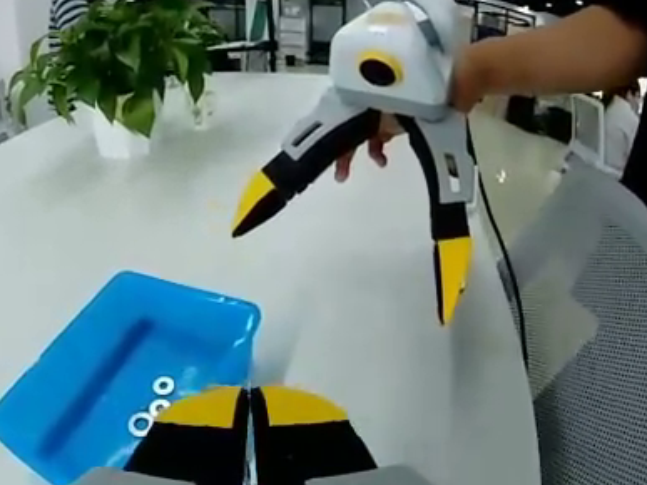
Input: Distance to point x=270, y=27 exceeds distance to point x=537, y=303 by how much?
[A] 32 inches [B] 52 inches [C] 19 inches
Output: B
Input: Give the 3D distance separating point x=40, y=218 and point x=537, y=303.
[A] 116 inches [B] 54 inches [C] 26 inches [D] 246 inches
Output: C
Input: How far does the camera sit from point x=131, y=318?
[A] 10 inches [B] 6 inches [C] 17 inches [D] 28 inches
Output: A
